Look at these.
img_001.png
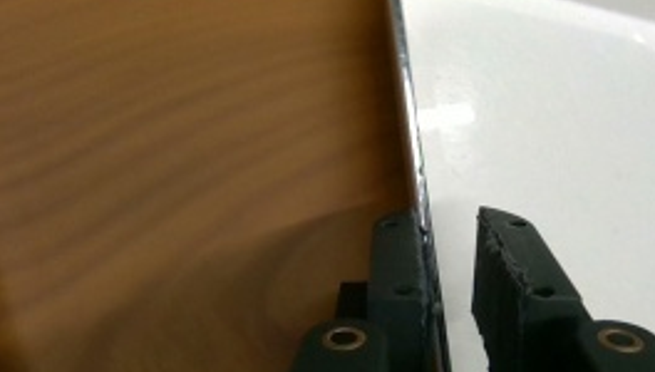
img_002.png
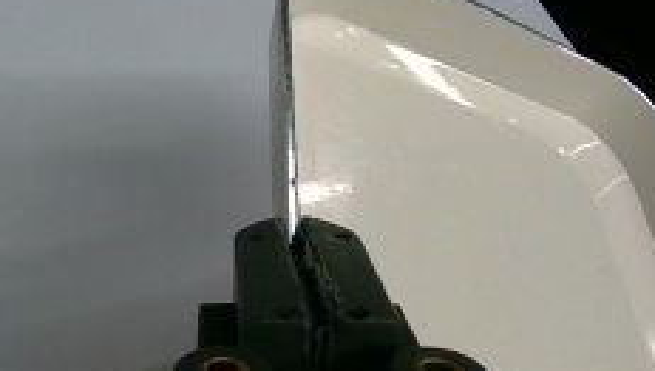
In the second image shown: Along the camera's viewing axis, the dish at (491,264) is 20.6 cm out.
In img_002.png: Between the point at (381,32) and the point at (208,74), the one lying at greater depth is the point at (208,74).
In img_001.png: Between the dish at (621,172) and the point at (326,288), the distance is 10.1 cm.
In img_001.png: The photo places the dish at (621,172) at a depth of 15.5 cm.
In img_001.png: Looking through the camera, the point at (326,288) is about 11.8 cm away.
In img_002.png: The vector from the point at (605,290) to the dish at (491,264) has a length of 5.4 cm.
